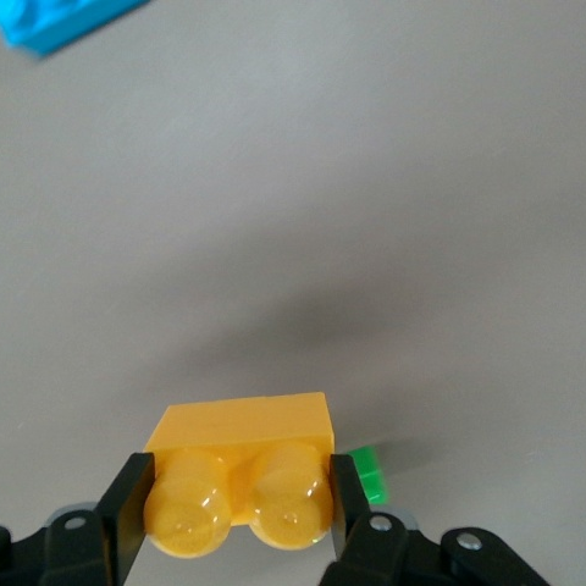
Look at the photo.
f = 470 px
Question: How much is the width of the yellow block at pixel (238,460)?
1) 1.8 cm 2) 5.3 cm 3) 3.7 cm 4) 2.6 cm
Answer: 2

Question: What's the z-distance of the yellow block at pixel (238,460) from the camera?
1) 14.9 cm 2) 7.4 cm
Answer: 1

